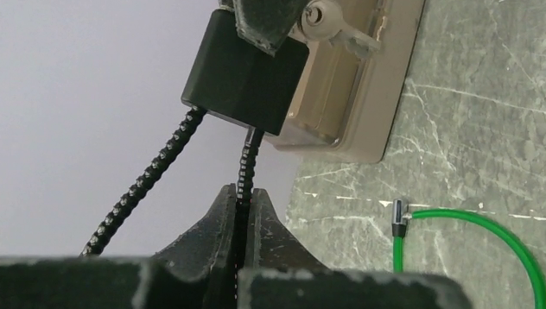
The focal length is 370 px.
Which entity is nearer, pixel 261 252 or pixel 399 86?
pixel 261 252

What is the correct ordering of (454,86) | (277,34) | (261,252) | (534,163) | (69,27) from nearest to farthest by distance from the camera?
(261,252) → (277,34) → (534,163) → (454,86) → (69,27)

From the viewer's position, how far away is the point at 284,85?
12.0 centimetres

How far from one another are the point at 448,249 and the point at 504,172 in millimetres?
125

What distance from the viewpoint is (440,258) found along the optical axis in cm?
52.0

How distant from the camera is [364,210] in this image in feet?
2.197

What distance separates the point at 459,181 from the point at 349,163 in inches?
9.32

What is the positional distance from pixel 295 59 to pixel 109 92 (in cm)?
64.7

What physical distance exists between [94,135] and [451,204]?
603 millimetres

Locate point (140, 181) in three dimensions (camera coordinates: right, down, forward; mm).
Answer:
(-42, 9, 117)

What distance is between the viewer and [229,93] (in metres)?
0.115

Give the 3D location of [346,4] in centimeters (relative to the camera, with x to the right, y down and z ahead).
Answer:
(12.6, -25.5, 63.4)

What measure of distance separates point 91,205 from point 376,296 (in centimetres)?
72.0

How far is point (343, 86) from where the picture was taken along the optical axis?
632 mm

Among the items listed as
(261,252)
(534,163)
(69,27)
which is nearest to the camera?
(261,252)

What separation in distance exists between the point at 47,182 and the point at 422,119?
0.650 m

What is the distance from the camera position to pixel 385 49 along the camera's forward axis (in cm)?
65.3

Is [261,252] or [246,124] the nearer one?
[261,252]

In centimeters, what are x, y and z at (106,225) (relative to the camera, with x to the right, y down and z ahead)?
(-5.1, 2.2, 11.4)

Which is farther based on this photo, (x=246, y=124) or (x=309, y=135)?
(x=309, y=135)

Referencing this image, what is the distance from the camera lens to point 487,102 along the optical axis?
1.784 ft

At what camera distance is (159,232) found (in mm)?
728

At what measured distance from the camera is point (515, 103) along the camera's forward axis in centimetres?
50.8
